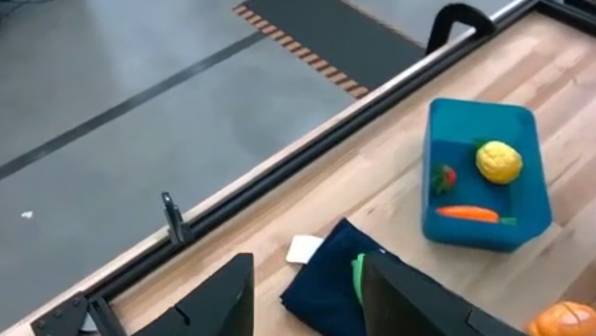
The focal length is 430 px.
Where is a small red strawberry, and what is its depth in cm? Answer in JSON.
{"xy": [445, 177], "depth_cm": 52.8}
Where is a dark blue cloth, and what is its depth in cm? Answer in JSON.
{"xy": [319, 297], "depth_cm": 46.4}
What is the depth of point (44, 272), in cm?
147.7
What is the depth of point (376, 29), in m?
2.196
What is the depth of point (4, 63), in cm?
219.9
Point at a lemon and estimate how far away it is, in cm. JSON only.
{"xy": [497, 157], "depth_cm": 52.1}
